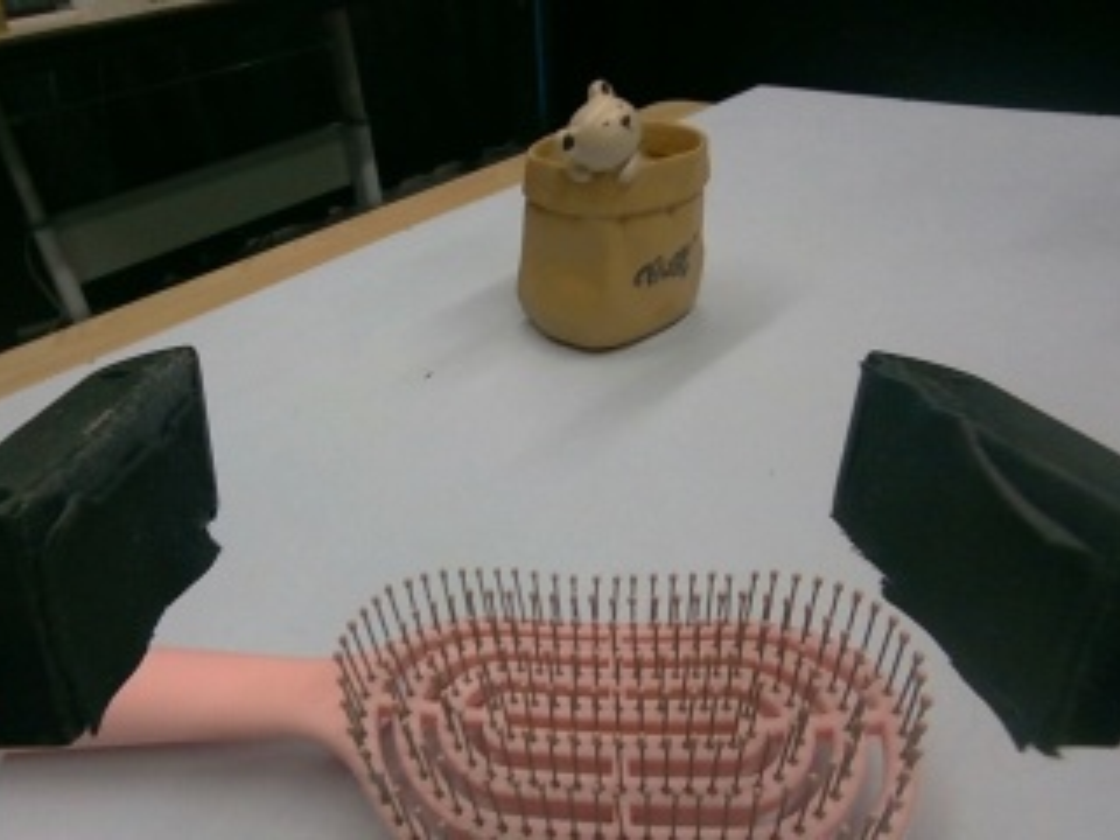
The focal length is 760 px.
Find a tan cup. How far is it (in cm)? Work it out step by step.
Pixel: (614, 236)
Opposite edges: (525, 229), (700, 240)
Size in pixels = sqrt((700 - 525)^2 + (240 - 229)^2) = 175 px
True size ≈ 7.5 cm
Distance = focal length * true size / size in pixels = 760 * 7.5 / 175 = 32.6 cm
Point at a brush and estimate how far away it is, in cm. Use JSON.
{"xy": [467, 708], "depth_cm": 16.7}
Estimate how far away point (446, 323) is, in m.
0.370
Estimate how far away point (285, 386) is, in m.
0.336
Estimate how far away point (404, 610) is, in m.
0.224
